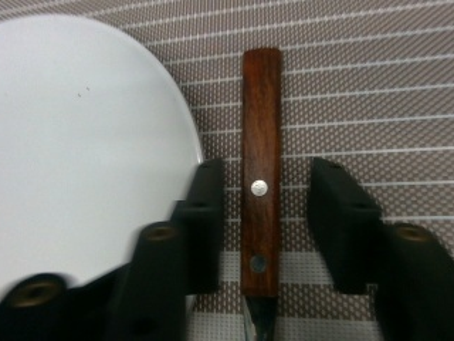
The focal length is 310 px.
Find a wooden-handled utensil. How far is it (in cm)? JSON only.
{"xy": [261, 171], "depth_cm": 11.8}
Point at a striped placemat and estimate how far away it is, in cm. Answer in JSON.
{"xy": [419, 85], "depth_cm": 12.2}
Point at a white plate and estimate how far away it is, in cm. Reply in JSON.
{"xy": [43, 164], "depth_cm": 14.7}
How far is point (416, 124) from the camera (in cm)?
11.8
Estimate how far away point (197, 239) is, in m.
0.075
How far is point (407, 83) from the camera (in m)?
0.123
